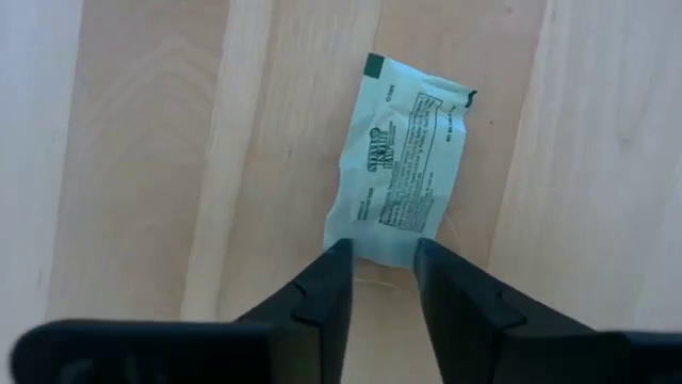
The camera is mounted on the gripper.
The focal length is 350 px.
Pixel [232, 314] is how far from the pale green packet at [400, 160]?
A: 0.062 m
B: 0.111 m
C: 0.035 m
A
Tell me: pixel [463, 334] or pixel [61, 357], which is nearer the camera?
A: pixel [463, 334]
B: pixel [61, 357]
B
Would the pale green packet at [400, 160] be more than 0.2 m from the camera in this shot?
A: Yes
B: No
B
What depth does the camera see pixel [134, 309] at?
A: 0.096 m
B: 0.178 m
A
